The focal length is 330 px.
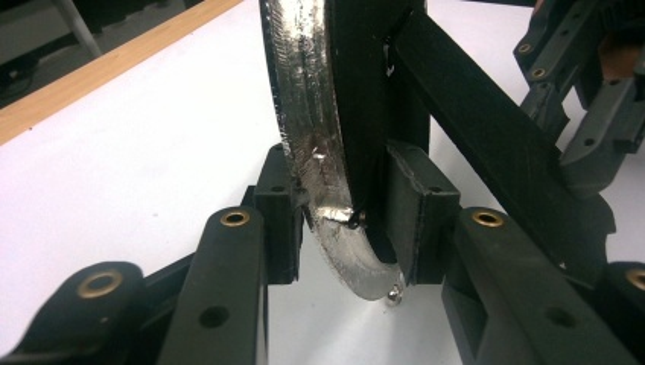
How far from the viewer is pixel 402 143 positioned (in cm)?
10.4

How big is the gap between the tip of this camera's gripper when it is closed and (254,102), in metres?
0.208

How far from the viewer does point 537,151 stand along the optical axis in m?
0.127

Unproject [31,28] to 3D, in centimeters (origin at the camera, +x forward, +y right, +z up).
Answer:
(137.0, -121.5, 64.5)

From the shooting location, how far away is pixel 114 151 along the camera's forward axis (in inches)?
10.04

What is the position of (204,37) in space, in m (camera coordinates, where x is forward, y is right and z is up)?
(0.392, -0.141, 0.174)

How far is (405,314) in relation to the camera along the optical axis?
6.47 inches

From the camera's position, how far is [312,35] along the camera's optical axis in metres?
0.069

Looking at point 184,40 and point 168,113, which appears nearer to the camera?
point 168,113

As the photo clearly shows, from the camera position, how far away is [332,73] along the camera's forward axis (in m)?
0.072

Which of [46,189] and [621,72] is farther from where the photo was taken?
[46,189]

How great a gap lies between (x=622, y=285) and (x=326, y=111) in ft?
0.222

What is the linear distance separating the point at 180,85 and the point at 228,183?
0.149 m

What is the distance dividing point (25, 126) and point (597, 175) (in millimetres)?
425

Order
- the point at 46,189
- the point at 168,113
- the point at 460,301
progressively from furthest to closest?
the point at 168,113 > the point at 46,189 > the point at 460,301

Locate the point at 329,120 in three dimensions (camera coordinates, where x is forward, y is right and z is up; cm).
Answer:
(7.6, 0.2, 1.4)

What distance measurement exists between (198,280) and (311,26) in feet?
0.181

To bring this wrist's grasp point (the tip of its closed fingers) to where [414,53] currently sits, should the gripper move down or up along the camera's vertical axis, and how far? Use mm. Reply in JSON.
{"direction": "up", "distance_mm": 35}

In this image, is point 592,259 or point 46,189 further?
point 46,189

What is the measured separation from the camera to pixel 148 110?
0.292 meters

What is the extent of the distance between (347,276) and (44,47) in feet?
6.247

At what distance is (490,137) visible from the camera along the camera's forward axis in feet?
0.396

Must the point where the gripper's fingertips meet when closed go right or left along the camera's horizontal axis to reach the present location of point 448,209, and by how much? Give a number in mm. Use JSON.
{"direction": "right", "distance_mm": 27}

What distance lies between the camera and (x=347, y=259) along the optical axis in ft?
0.309

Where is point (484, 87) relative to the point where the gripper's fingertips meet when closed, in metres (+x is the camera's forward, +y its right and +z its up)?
(0.019, 0.058, 0.032)

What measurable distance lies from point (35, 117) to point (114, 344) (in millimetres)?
369

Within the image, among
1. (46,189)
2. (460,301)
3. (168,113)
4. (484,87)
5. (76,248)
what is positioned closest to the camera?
(460,301)
